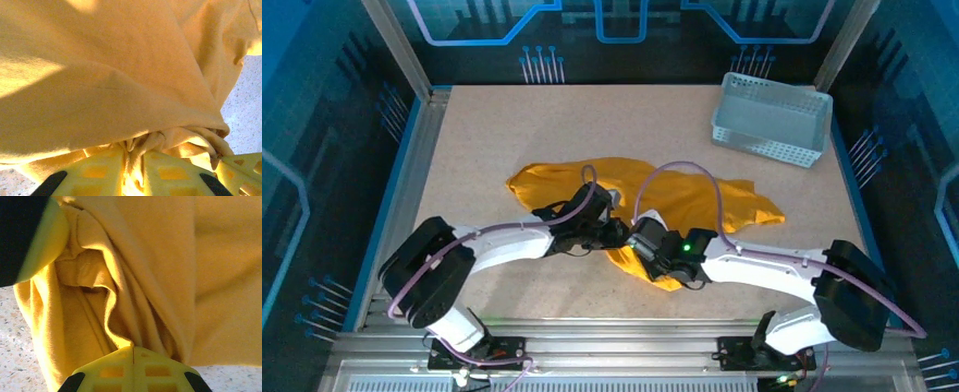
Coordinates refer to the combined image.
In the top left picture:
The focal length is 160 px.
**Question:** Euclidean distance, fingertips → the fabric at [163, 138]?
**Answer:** 0.02 m

